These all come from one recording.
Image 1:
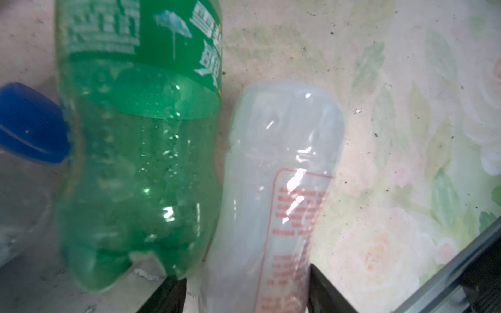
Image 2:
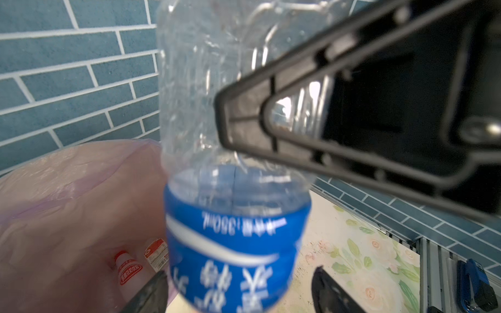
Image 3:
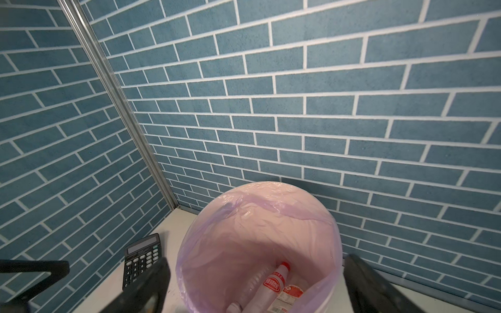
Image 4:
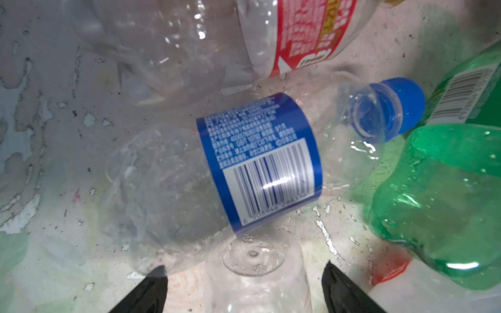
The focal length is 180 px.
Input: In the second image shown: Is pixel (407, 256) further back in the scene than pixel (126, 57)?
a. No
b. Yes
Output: b
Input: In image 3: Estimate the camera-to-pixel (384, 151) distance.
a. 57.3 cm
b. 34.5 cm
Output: b
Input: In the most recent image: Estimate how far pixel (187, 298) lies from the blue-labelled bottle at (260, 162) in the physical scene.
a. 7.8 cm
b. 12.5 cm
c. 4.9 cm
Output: b
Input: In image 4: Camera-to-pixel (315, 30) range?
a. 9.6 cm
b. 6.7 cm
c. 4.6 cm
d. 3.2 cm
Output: b
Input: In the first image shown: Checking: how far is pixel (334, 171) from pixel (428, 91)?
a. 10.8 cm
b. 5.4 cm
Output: a
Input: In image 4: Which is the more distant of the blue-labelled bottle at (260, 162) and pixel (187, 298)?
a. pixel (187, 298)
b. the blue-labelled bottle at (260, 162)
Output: a
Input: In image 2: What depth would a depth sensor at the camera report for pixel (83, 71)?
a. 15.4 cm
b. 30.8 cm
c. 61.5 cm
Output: b
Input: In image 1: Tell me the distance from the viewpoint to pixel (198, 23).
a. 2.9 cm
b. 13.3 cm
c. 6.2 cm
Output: c
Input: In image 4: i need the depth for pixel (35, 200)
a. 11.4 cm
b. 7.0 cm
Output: a
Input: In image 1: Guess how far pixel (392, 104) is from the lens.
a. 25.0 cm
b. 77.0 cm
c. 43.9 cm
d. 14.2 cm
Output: d
